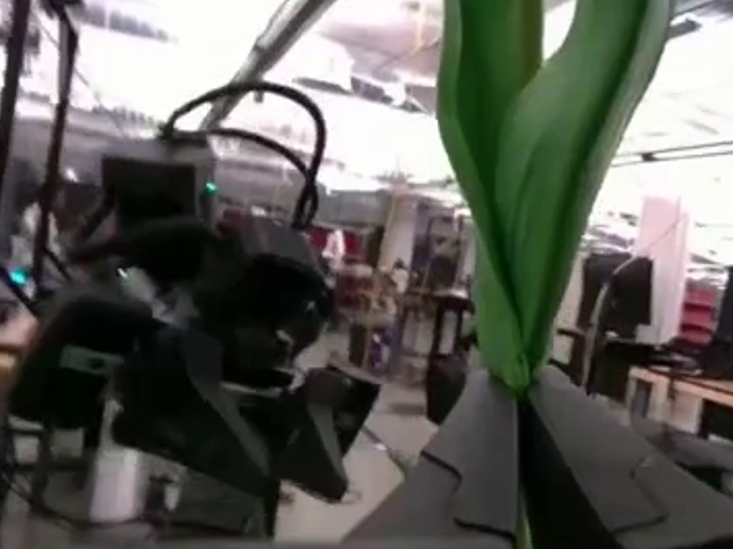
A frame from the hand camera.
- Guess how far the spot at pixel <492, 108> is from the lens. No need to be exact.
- 11cm
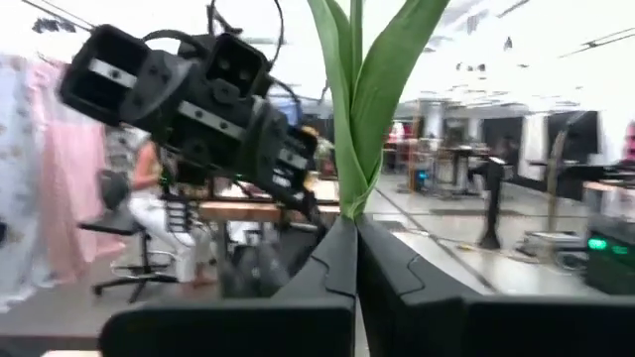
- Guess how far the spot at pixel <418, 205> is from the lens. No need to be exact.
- 502cm
